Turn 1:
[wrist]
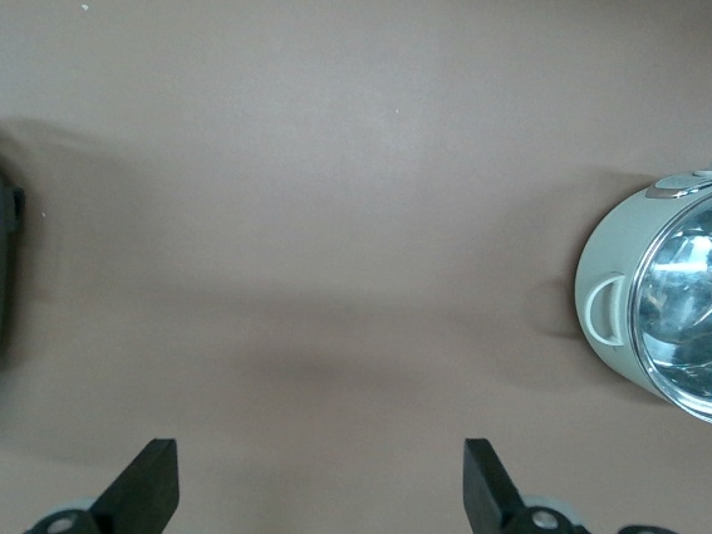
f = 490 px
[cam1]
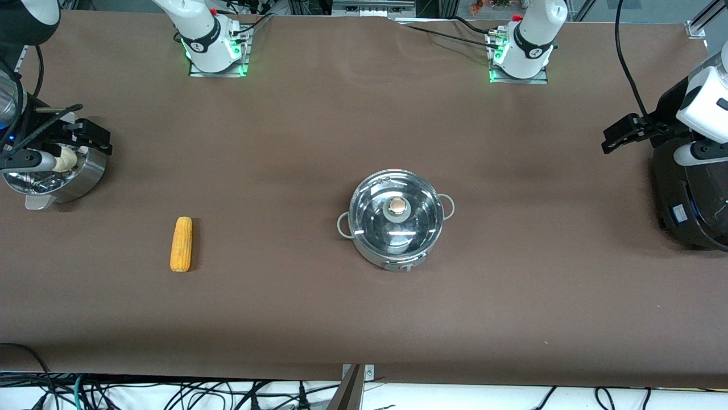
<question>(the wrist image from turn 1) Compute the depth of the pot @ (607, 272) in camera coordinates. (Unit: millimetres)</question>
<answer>I'd say 505 mm.</answer>
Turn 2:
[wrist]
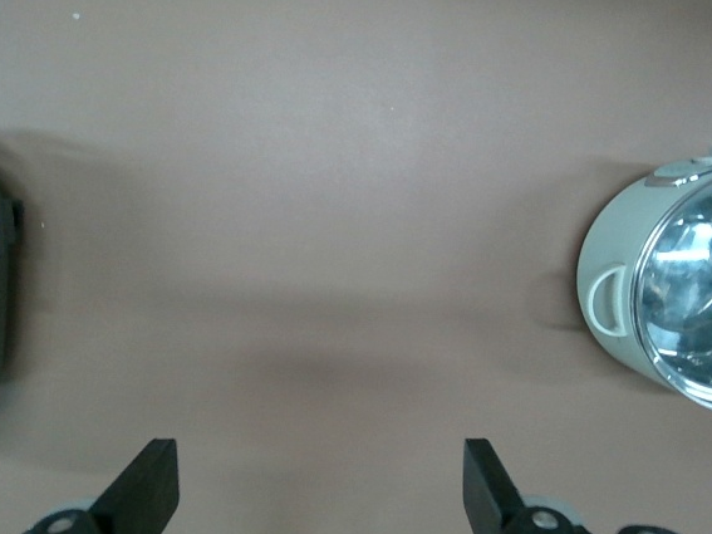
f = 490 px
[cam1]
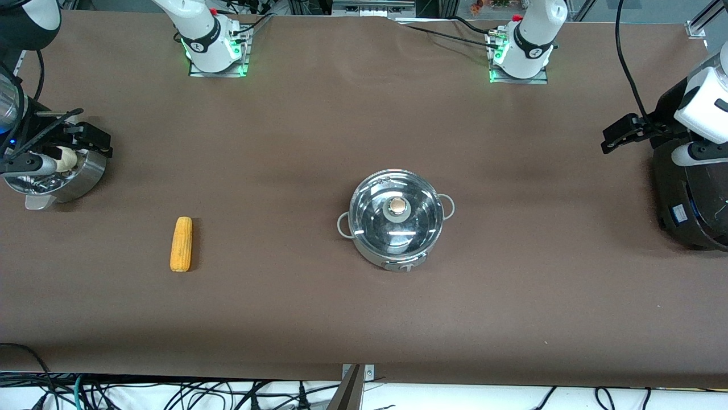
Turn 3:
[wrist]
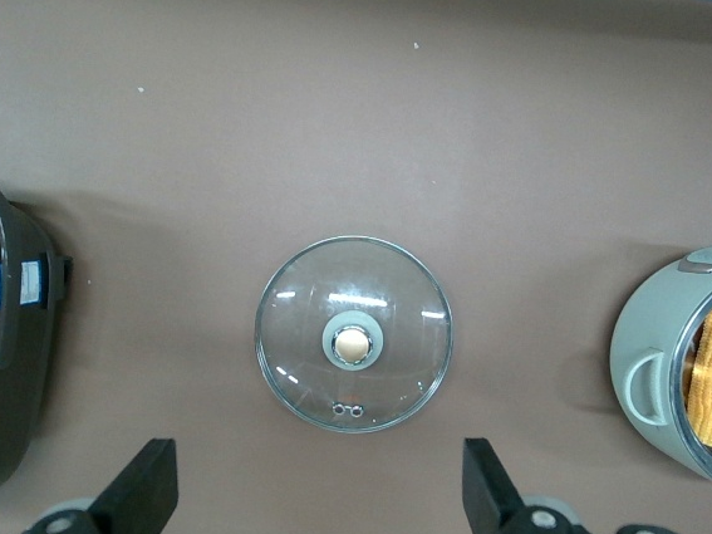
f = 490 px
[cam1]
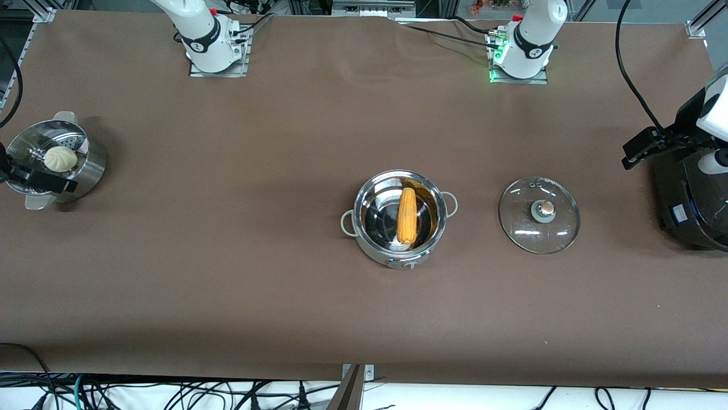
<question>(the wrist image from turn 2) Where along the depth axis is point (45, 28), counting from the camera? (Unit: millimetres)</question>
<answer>It's roughly 540 mm from the lens.</answer>
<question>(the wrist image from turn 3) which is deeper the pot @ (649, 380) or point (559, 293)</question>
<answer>The farther one is point (559, 293).</answer>
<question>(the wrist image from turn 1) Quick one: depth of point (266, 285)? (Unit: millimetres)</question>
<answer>About 593 mm.</answer>
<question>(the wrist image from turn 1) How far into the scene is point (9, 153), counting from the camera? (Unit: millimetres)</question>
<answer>Point (9, 153) sits about 565 mm away.</answer>
